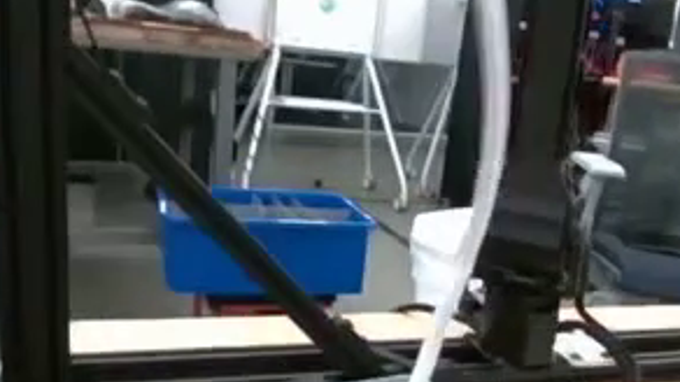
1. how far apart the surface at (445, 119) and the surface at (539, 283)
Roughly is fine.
It's about 4.5m.
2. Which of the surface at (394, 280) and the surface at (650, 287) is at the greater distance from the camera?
That would be the surface at (394, 280).
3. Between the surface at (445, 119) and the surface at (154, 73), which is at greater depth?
The more distant is the surface at (445, 119).
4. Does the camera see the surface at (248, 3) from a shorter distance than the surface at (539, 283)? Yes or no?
No
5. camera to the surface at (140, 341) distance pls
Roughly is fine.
The surface at (140, 341) sits about 0.6m away.
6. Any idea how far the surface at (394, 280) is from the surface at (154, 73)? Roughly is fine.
It comes to 1.2m.
